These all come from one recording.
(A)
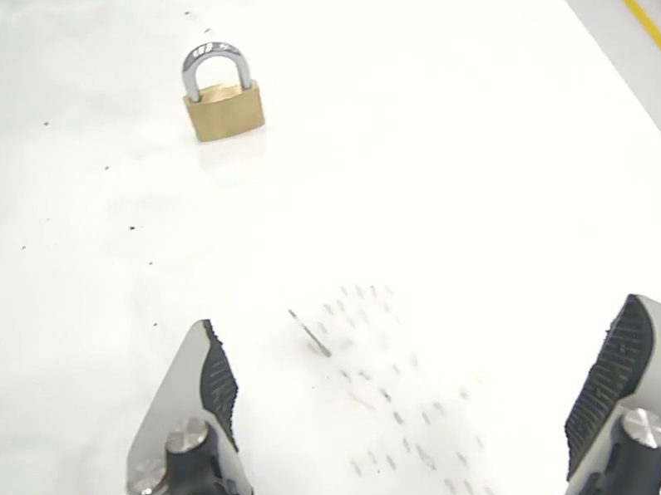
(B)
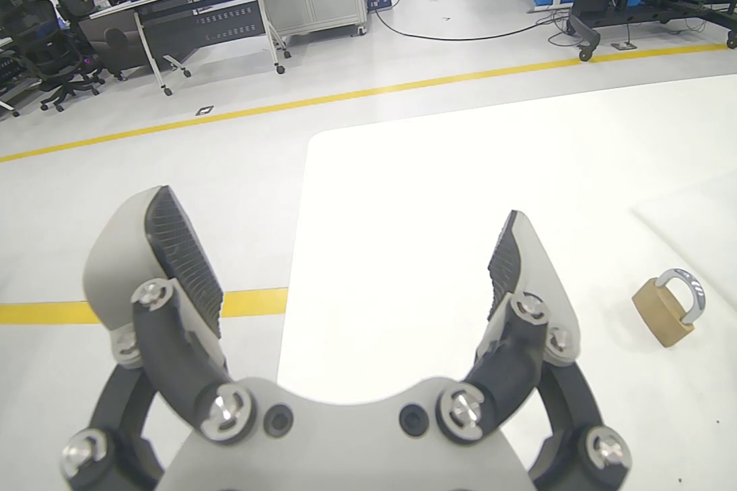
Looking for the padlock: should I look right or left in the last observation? right
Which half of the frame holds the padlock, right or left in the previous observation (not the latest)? left
